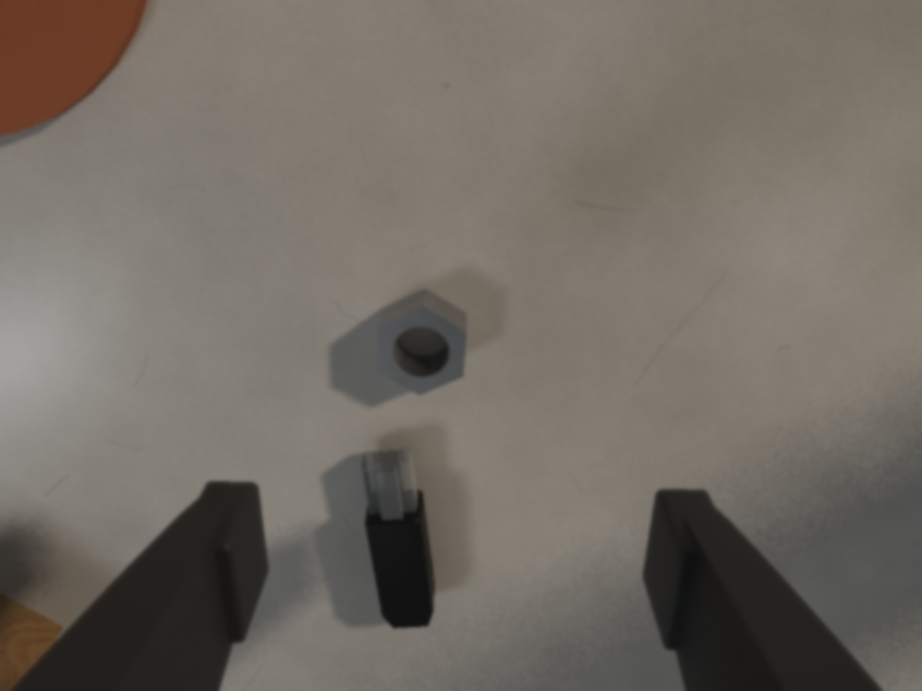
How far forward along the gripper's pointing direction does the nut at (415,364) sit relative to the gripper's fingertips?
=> 5.5 centimeters.
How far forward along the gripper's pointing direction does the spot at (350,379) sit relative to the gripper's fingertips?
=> 6.0 centimeters.
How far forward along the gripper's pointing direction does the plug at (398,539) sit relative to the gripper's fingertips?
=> 4.8 centimeters.
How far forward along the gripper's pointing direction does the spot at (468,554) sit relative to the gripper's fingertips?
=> 6.2 centimeters.
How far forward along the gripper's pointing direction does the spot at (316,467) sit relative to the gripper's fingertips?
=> 6.1 centimeters.
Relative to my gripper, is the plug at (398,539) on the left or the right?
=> Left.
